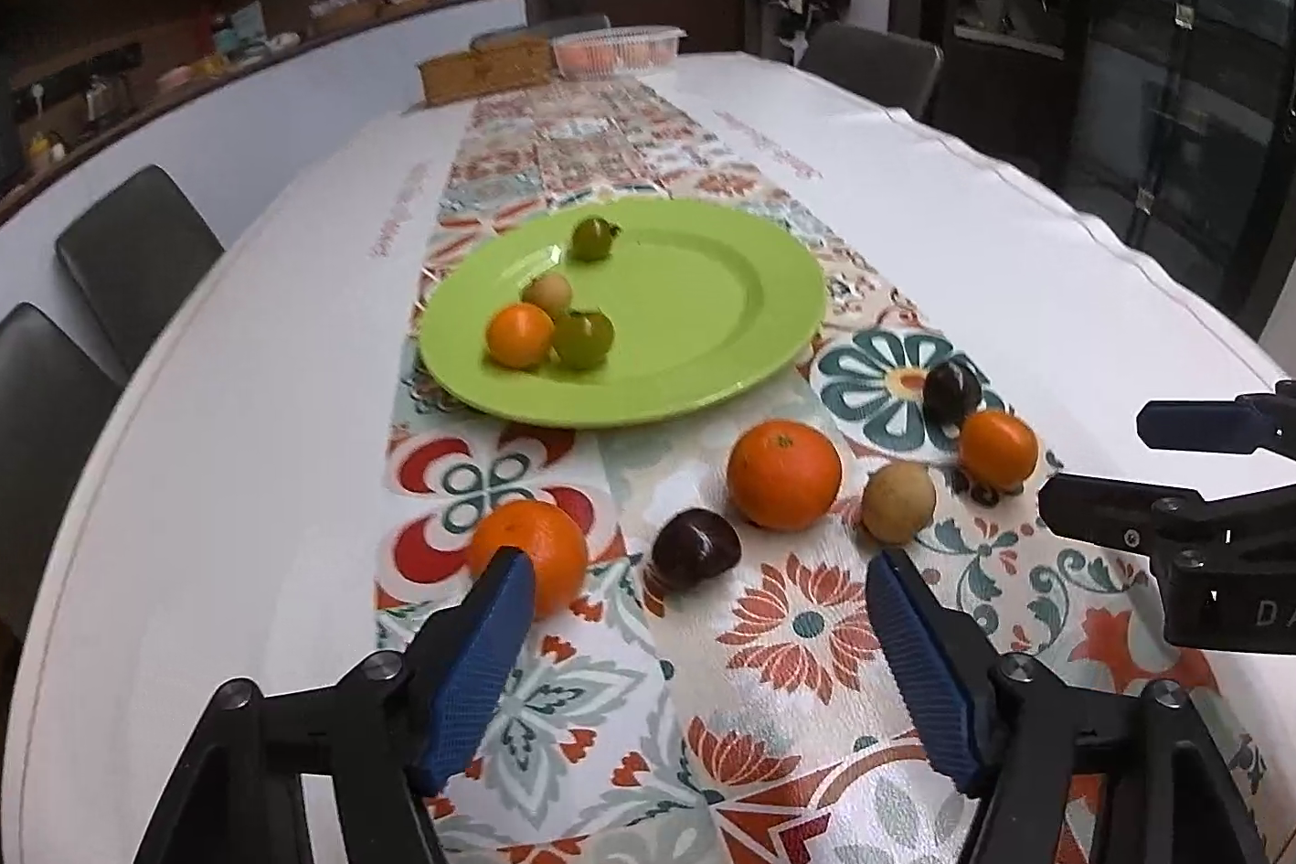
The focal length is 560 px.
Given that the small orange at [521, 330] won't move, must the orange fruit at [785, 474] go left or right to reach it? left
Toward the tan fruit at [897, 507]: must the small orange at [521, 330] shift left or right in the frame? right
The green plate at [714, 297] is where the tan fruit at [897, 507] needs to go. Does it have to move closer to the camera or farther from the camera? farther
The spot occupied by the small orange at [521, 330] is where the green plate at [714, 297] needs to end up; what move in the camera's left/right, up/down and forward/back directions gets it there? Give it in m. 0.089 m to the left, then 0.026 m down, then 0.060 m back
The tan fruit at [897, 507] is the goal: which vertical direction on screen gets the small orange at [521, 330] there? down
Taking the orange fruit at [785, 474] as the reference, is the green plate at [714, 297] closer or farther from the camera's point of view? farther
